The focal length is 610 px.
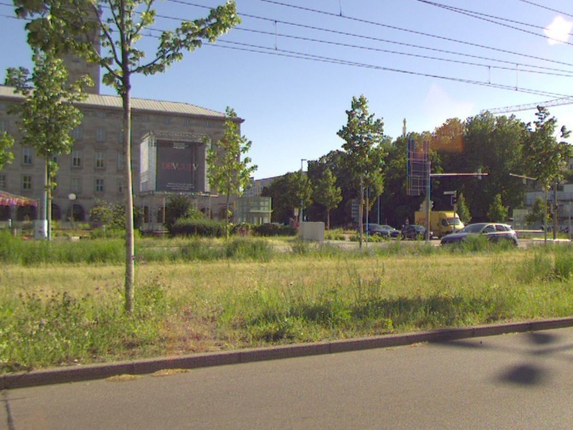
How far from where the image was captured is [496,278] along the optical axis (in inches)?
432

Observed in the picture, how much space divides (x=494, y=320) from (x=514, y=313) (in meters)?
0.69

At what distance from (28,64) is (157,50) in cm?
1049

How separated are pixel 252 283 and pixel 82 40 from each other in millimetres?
4303

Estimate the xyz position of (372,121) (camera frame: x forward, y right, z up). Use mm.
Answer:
(21402, 3080, 3170)

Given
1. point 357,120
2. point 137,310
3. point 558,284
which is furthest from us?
point 357,120

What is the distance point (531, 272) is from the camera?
12.8m

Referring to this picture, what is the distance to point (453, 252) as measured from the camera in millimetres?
20286

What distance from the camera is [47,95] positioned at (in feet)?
55.8

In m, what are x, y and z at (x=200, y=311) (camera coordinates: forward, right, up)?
(7.45, -1.00, -1.10)

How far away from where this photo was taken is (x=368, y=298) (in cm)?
859

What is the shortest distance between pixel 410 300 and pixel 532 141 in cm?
1996

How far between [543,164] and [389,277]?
57.4 feet

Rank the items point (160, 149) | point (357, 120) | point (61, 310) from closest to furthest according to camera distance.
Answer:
point (61, 310) < point (357, 120) < point (160, 149)

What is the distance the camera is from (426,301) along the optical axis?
867 centimetres

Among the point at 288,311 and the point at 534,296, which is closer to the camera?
the point at 288,311

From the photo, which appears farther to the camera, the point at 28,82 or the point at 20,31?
the point at 28,82

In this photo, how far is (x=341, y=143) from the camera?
22078 mm

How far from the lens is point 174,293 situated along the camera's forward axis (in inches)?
376

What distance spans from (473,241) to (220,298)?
15.0 m

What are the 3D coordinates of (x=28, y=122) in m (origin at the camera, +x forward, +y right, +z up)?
(16.88, -6.74, 2.35)

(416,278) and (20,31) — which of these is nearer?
(20,31)

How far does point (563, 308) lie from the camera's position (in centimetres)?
839
